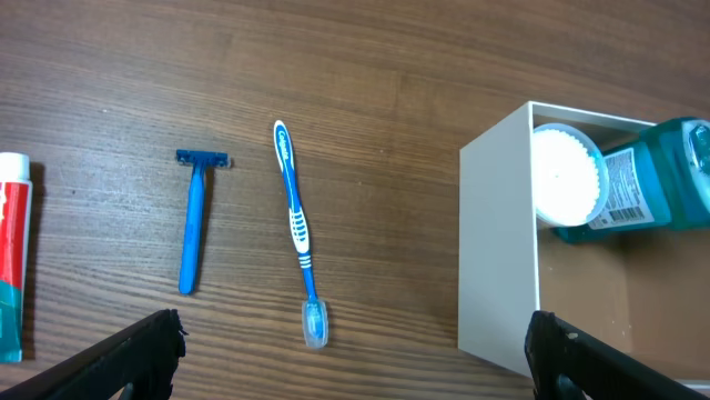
If one person said the bottle at 659,166 is left of the blue razor at 203,159 and another said the blue razor at 203,159 is left of the bottle at 659,166, which claim would be right, the first claim or the second claim? the second claim
If the image were wrongly displayed as its mirror image, which way would one look from the blue toothbrush at 314,311 to find the red-and-white toothpaste tube at 16,185, left or right? right
Imagine a barrier running down the right edge of the frame. Which would be nearer to it sideways, the bottle at 659,166 or the red-and-white toothpaste tube at 16,185? the bottle
Which vertical edge of the frame is not the closest one to the box at 622,285, right or left? left
If this photo were rotated 90 degrees clockwise, would the blue razor at 203,159 be above or below the blue toothbrush at 314,311? above
